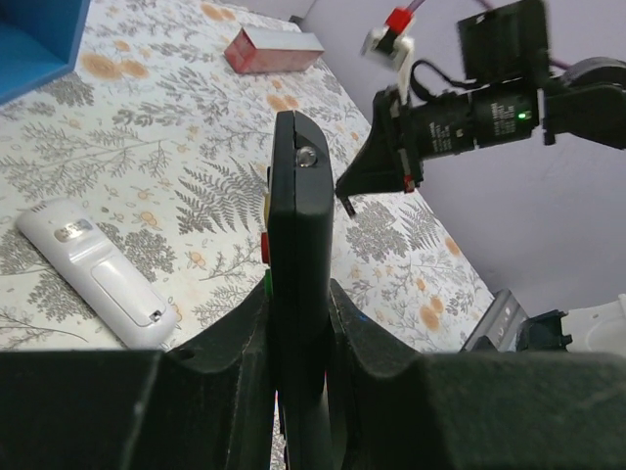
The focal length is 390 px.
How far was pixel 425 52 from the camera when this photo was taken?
0.735 m

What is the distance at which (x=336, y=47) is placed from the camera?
0.848 metres

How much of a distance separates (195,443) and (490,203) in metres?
0.787

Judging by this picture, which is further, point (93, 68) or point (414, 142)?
point (93, 68)

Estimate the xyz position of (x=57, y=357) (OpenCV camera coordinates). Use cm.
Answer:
(-2.2, 1.1, 3.4)

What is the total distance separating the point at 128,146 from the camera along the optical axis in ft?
1.294

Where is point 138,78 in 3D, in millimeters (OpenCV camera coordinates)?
(-199, -190, 453)

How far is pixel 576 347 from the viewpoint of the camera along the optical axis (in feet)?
1.360

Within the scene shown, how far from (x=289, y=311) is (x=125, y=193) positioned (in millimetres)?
330

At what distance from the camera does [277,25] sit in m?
0.784

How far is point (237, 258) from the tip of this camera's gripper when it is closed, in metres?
0.264

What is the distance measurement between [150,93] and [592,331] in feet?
1.871

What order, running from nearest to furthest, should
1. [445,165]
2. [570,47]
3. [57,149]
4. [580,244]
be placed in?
[57,149] → [570,47] → [580,244] → [445,165]

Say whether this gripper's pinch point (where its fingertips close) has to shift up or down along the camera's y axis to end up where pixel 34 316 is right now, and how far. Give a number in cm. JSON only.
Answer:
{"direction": "down", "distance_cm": 3.7}

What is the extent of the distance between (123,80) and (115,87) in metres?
0.018

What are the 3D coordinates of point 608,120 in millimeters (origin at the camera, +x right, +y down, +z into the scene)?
(245, -95, 306)

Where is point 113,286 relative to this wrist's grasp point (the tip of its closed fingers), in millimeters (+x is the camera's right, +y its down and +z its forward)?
(-145, 18, 141)

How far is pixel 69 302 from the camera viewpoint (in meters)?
0.286

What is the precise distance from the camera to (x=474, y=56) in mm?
337

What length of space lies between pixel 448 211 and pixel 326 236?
2.520 feet

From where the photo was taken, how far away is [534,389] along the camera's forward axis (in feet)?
0.105

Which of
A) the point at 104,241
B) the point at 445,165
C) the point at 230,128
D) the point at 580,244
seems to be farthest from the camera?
the point at 445,165

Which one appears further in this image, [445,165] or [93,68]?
[445,165]

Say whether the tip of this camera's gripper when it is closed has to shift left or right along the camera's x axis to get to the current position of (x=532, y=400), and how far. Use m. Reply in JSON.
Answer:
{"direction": "right", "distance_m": 0.020}

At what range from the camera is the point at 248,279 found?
398mm

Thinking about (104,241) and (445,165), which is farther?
(445,165)

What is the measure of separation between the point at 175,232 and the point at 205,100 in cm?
22.3
